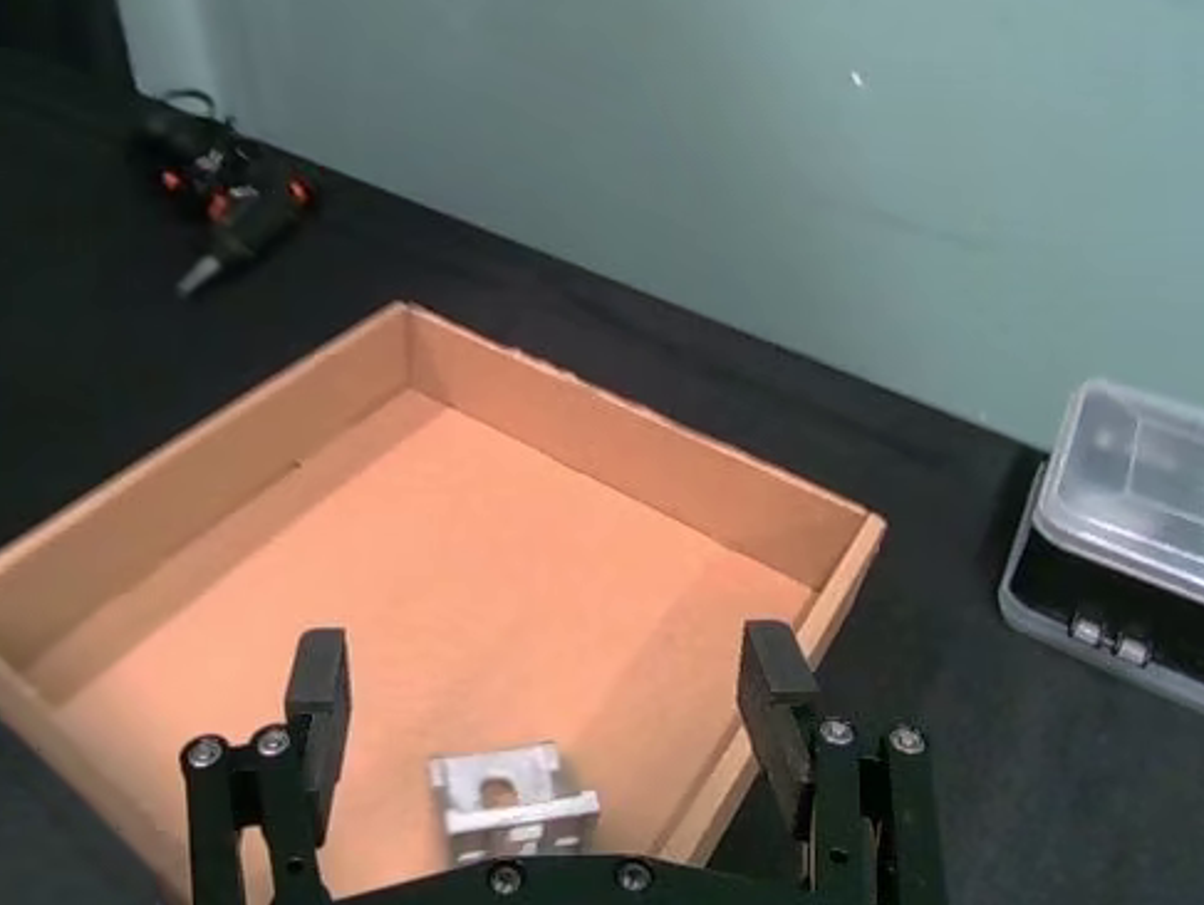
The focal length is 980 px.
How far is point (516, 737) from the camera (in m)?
0.28
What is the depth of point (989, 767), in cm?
27.8
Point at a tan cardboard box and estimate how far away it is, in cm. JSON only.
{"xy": [541, 561], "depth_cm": 33.7}
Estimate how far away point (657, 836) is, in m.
0.26
